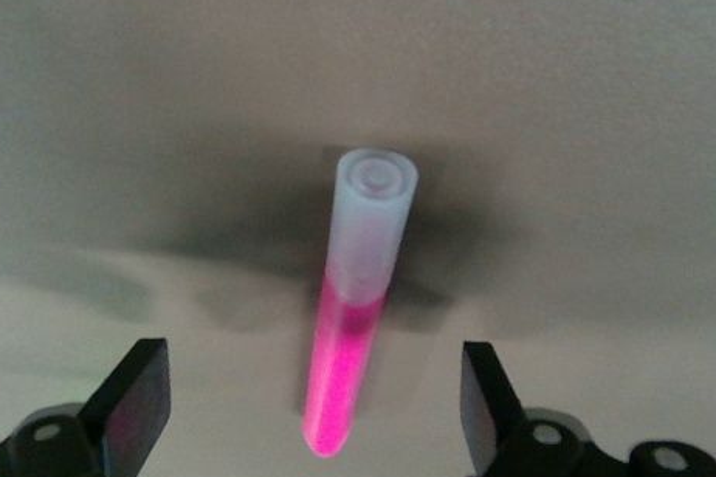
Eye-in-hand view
The pink marker at pixel 375,180 sideways from the fingers: how far? 1.5 centimetres right
Say whether I should move up or down, in my camera's view, to point at the pink marker at pixel 375,180. Up
What distance is the pink marker at pixel 375,180 from the camera at? 11.6 centimetres
